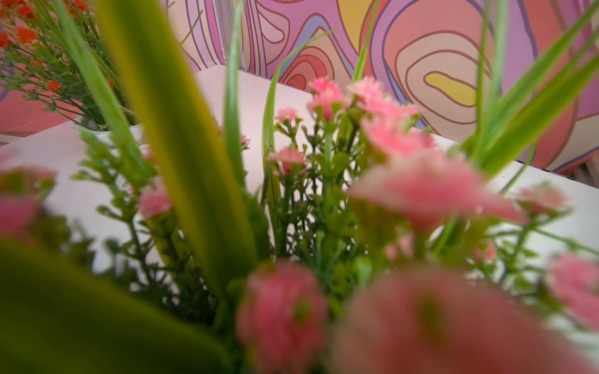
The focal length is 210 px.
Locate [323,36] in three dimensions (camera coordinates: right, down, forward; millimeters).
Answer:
(48, -285, 432)

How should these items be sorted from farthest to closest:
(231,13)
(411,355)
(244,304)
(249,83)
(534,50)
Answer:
1. (231,13)
2. (249,83)
3. (534,50)
4. (244,304)
5. (411,355)

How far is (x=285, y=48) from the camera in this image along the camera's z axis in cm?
49.8

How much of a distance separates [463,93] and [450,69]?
0.043 metres

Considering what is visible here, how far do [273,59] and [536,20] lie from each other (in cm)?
46.9

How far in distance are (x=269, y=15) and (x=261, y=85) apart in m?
0.165

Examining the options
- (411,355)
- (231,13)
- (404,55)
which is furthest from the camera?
(231,13)

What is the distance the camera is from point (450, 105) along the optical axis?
372 mm

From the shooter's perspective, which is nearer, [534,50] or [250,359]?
[250,359]

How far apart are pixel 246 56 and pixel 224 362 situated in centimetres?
64.7

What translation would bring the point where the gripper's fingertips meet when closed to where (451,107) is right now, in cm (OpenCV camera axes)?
(27.0, -17.7, 27.7)

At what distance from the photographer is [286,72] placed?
1.753ft

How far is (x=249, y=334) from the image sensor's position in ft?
0.183

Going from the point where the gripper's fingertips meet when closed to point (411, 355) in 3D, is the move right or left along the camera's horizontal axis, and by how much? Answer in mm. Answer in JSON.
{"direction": "right", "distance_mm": 20}

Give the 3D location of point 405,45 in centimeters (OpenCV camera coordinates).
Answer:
(18.1, -22.2, 36.0)

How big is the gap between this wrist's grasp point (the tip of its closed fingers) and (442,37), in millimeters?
415

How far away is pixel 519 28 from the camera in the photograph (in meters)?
0.279

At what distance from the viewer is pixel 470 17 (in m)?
0.297

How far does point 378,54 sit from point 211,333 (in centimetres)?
45.9

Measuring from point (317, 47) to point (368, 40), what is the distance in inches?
4.75

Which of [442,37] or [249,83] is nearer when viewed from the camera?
[442,37]

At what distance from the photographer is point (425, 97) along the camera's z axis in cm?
38.7

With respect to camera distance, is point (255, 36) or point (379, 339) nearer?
point (379, 339)

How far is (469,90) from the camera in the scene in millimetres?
346

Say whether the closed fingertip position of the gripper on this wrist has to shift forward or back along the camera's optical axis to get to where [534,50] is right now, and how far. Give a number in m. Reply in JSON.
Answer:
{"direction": "forward", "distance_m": 0.187}

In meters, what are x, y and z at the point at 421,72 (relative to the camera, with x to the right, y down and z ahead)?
(0.213, -0.184, 0.368)

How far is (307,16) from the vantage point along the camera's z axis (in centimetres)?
42.9
